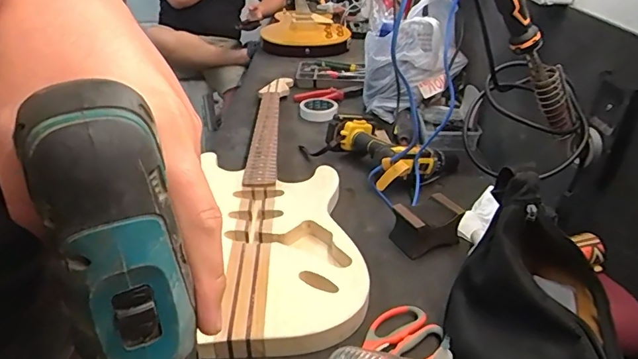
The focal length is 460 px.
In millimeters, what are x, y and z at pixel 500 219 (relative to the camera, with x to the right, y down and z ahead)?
(192, 42, 482)

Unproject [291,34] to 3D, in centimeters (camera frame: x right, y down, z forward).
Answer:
(-10.9, -57.2, 180.4)

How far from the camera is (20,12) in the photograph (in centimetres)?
19.1

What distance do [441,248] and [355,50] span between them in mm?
1212

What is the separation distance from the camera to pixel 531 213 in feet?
1.532

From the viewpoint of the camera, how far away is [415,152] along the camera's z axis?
0.812 metres

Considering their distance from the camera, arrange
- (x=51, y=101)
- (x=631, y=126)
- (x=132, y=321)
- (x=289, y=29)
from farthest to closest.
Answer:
(x=289, y=29)
(x=631, y=126)
(x=132, y=321)
(x=51, y=101)

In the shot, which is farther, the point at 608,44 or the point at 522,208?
the point at 608,44

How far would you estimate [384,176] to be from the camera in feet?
2.104

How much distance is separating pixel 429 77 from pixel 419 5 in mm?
158

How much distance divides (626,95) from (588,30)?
12.6cm

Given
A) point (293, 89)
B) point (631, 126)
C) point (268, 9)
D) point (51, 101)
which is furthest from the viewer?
point (268, 9)

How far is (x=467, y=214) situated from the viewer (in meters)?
0.757

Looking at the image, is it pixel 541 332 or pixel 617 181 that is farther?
pixel 617 181

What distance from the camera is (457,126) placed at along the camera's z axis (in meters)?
0.965

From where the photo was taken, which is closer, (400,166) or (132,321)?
(132,321)

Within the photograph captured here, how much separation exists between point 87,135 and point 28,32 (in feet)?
0.262

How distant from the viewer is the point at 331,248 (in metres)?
0.679

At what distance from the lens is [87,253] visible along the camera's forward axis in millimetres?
153

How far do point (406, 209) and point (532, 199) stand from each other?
0.771 ft

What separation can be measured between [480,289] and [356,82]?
862 mm

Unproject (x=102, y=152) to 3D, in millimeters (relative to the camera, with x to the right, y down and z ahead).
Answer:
(-69, -9, 146)

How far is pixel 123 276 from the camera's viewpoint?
0.523ft
